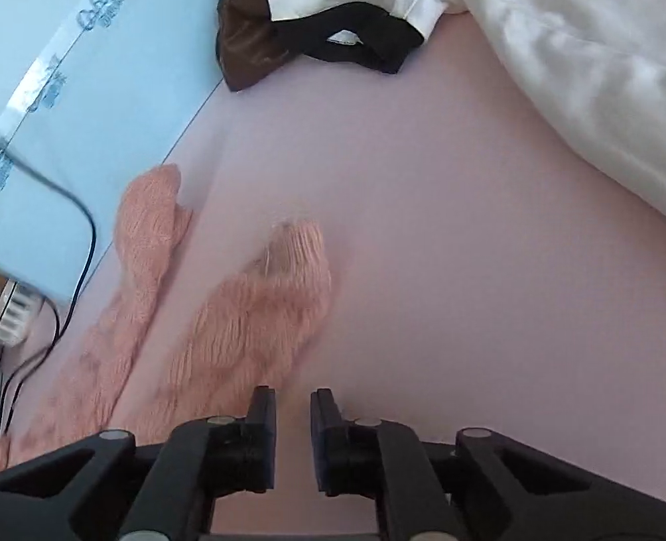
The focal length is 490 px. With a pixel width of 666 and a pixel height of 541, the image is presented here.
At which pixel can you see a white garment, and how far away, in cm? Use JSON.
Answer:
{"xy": [621, 30], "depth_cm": 14.5}

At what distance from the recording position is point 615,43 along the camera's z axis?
0.476ft

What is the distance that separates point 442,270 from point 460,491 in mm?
84

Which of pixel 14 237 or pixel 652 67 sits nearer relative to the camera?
pixel 652 67

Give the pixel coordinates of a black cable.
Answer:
(50, 189)

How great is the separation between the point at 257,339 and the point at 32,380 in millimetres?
382

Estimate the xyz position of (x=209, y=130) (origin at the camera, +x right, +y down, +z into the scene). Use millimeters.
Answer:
(-99, -115, 383)

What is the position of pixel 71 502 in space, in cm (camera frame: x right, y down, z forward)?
(-3.7, 3.4, 5.9)

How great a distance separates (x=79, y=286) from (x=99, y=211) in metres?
0.076

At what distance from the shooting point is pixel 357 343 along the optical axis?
0.553 ft

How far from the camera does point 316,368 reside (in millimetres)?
177

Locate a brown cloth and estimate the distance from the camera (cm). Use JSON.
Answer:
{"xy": [249, 10], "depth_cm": 30.5}

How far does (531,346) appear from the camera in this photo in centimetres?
12.3

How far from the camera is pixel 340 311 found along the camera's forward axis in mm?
181

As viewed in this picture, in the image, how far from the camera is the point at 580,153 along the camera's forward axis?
5.51 inches

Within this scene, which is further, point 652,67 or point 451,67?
point 451,67

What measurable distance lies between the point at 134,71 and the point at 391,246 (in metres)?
0.336

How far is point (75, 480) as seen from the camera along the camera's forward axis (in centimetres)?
6.7

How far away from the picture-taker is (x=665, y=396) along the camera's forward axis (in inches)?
3.71
